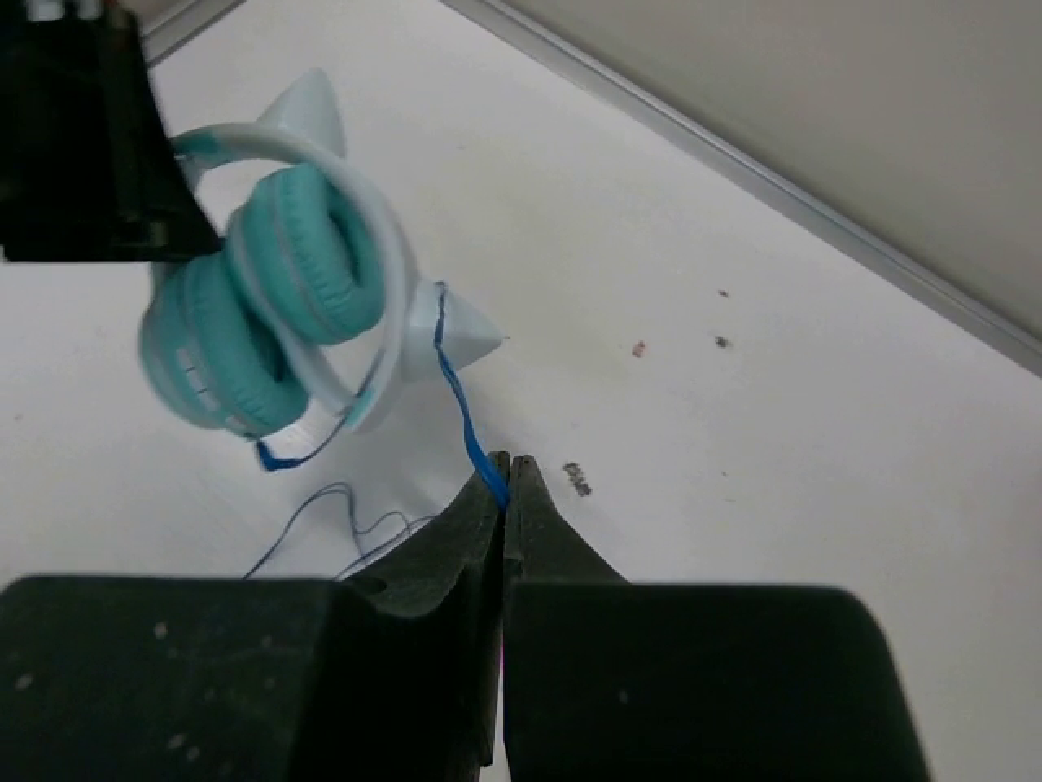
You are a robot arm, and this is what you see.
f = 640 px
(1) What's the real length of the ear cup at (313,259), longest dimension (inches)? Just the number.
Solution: 3.1
